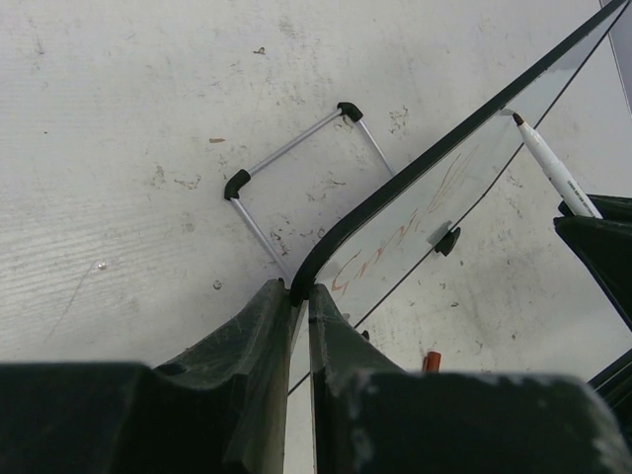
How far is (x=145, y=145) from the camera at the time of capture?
29.6 centimetres

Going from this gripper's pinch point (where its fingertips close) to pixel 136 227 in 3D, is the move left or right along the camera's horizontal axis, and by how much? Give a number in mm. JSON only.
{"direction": "left", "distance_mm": 114}

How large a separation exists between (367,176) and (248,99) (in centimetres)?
12.7

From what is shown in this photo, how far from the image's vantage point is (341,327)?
99 millimetres

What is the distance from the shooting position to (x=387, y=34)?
1.437ft

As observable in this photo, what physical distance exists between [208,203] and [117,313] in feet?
0.32

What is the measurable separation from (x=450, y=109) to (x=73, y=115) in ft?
1.21

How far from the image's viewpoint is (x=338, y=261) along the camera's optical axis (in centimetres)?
14.3

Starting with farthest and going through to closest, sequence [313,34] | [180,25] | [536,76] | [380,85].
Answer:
[380,85]
[313,34]
[180,25]
[536,76]

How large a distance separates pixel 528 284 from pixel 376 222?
0.42m

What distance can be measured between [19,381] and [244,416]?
3.8cm

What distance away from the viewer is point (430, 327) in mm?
408

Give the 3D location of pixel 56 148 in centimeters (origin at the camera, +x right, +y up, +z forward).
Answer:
(-16.4, 5.6, 26.8)

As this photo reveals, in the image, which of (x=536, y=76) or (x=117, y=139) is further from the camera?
(x=117, y=139)

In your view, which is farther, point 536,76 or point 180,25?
point 180,25

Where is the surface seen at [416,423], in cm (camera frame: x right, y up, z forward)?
(0.7, -1.4, 3.1)

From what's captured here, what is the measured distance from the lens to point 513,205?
0.50 meters

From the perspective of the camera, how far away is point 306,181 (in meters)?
0.36

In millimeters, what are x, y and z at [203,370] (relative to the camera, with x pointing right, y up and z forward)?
(-19, -23, 72)

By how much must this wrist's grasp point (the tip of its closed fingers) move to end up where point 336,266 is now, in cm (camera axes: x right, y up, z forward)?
(1.3, 0.9, -0.3)

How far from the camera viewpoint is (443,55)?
0.48 metres

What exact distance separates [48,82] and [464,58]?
1.397 feet

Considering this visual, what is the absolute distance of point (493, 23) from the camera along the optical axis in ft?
1.77

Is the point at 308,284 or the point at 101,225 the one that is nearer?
the point at 308,284

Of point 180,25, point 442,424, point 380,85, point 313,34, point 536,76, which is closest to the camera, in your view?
point 442,424

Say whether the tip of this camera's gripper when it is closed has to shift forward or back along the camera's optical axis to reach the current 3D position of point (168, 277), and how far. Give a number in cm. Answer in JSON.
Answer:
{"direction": "forward", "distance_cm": 14.2}

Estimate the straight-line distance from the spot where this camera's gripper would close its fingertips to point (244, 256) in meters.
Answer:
0.18
